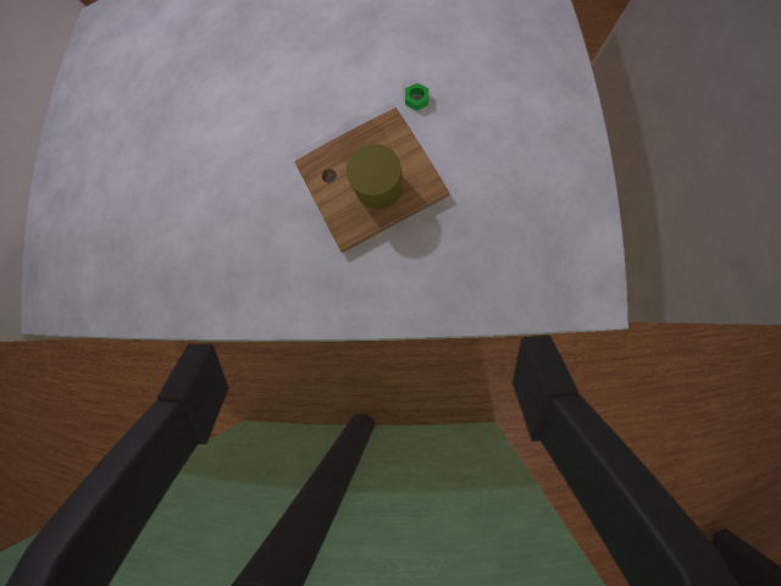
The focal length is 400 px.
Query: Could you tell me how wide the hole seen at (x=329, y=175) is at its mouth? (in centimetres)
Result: About 1.6cm.
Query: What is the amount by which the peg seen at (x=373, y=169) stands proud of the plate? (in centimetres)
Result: About 4.8cm.
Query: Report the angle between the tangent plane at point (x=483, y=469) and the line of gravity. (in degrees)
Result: About 0°.
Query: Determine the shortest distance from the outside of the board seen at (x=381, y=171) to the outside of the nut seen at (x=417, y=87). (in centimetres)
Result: About 1.3cm.
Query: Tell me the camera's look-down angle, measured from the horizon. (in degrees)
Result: About 85°.
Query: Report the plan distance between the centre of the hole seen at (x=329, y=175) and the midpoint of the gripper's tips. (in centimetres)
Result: About 17.7cm.
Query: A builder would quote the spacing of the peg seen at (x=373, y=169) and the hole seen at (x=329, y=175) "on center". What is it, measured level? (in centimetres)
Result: About 5.4cm.
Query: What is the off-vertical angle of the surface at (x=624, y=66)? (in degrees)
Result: About 0°.
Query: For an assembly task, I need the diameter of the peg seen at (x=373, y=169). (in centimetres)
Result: About 5.0cm.
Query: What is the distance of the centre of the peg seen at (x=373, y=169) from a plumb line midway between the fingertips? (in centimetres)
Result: About 14.8cm.
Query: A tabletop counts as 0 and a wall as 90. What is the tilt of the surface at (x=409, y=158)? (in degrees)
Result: About 0°.
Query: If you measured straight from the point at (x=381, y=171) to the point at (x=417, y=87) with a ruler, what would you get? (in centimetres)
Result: About 13.3cm.
